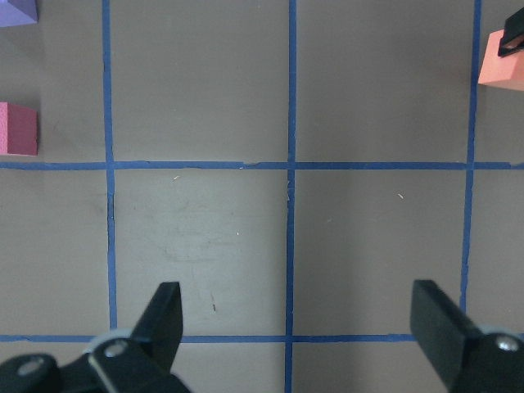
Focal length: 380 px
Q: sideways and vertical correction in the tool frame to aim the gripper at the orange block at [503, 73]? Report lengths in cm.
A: right 24.0cm, up 11.6cm
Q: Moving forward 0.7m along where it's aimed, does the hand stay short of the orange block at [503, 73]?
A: no
